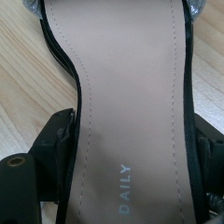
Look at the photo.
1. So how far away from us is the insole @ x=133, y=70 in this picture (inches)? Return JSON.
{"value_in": 3.4}
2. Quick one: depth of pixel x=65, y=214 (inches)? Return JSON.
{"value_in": 2.8}
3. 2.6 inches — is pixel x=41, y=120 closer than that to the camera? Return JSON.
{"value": false}
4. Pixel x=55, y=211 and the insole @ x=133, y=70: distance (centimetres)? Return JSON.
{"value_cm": 7.9}
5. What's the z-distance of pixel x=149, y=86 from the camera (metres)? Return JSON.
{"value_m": 0.084}
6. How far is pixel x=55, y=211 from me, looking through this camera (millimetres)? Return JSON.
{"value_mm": 101}
